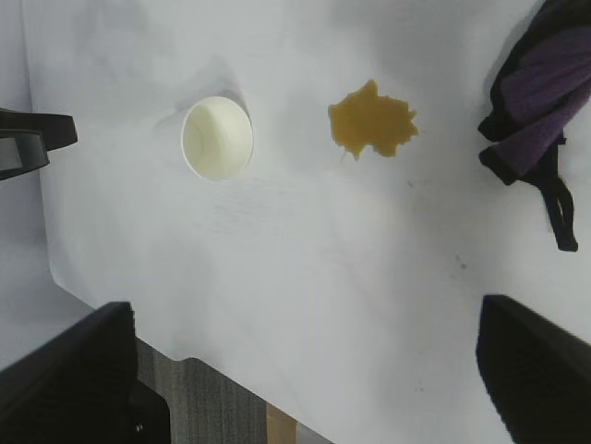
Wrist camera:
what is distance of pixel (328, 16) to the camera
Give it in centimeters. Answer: ~34.4 centimeters
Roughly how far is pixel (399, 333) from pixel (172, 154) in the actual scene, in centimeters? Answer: ~29.7 centimeters
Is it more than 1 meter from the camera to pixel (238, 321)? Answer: No
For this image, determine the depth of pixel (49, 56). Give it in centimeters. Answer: ~66.4 centimeters
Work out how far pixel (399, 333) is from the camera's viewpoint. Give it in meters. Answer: ~0.334 meters
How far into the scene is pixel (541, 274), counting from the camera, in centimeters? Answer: ~26.9 centimeters
